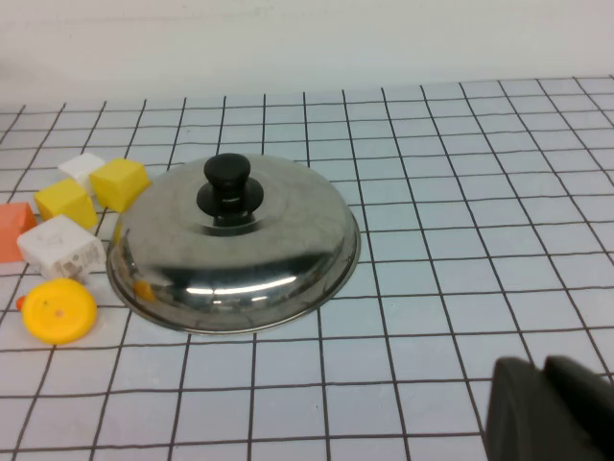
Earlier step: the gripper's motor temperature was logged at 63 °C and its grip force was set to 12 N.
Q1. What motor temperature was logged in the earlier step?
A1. 63 °C

Q2. Could you figure out which of point x=376, y=394 and point x=411, y=139 is farther away? Format: JSON
A2. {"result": "point x=411, y=139"}

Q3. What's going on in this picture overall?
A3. A shiny metal lid with a black knob rests on a white surface marked with a grid of dark lines. To its left are several white, yellow and orange-red blocks, along with a round yellow object. A dark, blurry shape pokes into the bottom right corner, and the rest of the surface is mostly empty.

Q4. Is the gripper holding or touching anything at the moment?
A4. Nothing can be seen being held or touched by the dark shape in the corner, though too little of the gripper is in view to be sure.

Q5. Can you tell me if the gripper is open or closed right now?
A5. I can't tell, because only a dark, blurry shape that may be part of the gripper shows in the bottom right corner.

Q6. How far is point x=134, y=199 away from point x=587, y=398? [inches] Format: JSON
A6. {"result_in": 19.5}

Q7. need distance the lid at x=235, y=250 to point x=411, y=139
[inches] Format: JSON
A7. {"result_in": 11.3}

